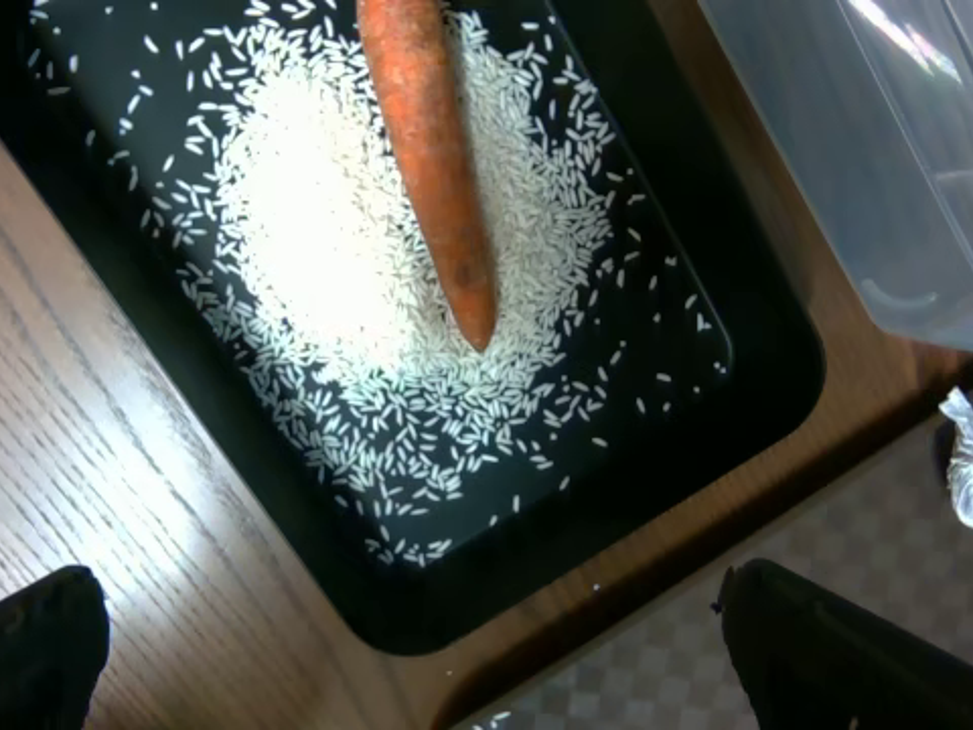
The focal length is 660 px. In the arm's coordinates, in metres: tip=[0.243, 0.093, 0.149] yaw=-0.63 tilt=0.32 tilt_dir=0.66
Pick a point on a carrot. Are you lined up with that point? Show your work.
Carrot: pixel (461, 244)
Spot straight below the gripper: (369, 395)
Error right in the image ≈ 0.030 m
Error up in the image ≈ 0.056 m
Image right, in the arm's axes = (cos(yaw), sin(yaw)) = (cos(-0.63), sin(-0.63)) = (0.808, -0.589)
Image up, in the arm's axes = (-sin(yaw), cos(yaw)) = (0.589, 0.808)
Move = error right · image right + error up · image up = 0.030 · (0.808, -0.589) + 0.056 · (0.589, 0.808) = (0.057, 0.028) m
Goal = tip + move = (0.243, 0.093) + (0.057, 0.028) = (0.300, 0.121) m
Distance to move = √(0.057² + 0.028²) = 0.064 m
Lined up (within 0.02 m)? 0.064 ≥ 0.02, so no
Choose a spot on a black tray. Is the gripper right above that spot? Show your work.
Black tray: pixel (412, 609)
Spot straight below the gripper: (369, 395)
Error right in the image ≈ 0.016 m
Error up in the image ≈ -0.080 m
Image right, in the arm's axes = (cos(yaw), sin(yaw)) = (cos(-0.63), sin(-0.63)) = (0.808, -0.589)
Image up, in the arm's axes = (-sin(yaw), cos(yaw)) = (0.589, 0.808)
Move = error right · image right + error up · image up = 0.016 · (0.808, -0.589) + (-0.080) · (0.589, 0.808) = (-0.034, -0.074) m
Goal = tip + move = (0.243, 0.093) + (-0.034, -0.074) = (0.209, 0.019) m
Distance to move = √((-0.034)² + (-0.074)²) = 0.081 m
Lined up (within 0.02 m)? 0.081 ≥ 0.02, so no
